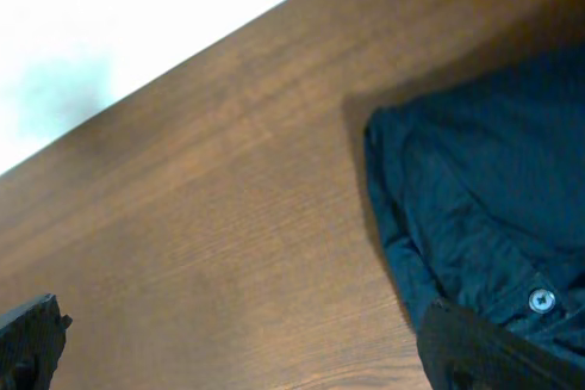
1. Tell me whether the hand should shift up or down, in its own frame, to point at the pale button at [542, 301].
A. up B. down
B
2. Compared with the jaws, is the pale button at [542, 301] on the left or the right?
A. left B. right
B
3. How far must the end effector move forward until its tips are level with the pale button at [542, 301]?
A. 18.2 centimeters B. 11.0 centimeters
A
